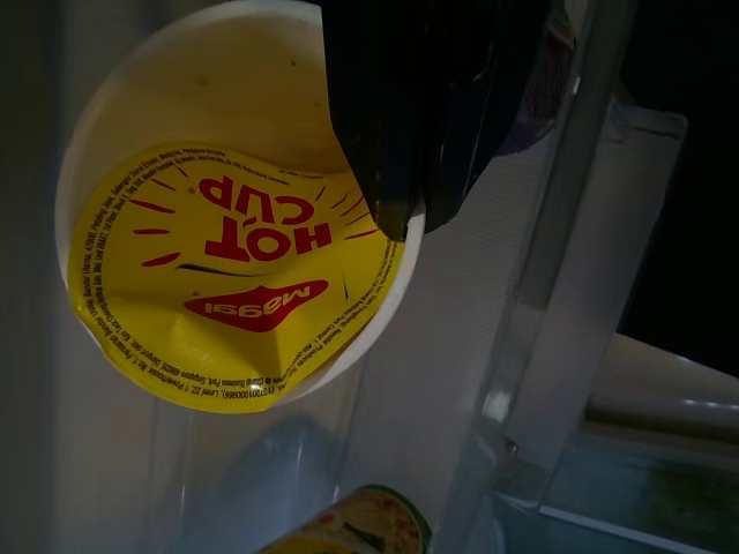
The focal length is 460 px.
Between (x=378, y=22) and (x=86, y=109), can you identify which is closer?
(x=378, y=22)

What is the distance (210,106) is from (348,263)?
6.0 centimetres

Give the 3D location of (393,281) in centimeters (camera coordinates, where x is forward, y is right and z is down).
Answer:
(10.6, 0.5, -0.2)

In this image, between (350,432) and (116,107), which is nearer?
(116,107)

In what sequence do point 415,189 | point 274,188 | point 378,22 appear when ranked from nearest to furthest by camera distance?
point 378,22
point 415,189
point 274,188

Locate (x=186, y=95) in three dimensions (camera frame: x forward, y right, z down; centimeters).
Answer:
(12.2, -5.0, -5.2)

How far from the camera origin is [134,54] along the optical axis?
107 mm

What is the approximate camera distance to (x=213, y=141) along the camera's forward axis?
135mm

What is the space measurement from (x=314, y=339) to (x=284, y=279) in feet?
0.084

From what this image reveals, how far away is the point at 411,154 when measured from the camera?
0.072 meters

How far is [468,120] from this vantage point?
66 millimetres

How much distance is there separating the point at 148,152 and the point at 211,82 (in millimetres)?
26

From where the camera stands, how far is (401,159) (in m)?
0.073

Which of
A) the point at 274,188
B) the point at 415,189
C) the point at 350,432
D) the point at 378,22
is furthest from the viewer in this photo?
the point at 350,432

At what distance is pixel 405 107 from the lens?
0.212ft

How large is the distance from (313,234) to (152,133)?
0.051m

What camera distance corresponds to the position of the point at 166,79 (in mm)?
115

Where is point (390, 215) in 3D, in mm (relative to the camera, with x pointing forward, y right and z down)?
(92, 4, -15)

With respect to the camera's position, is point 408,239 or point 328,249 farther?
point 328,249

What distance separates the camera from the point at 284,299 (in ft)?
0.402

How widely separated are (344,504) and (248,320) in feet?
0.506

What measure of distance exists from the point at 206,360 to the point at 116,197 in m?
0.048

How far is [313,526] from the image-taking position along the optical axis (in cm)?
21.2
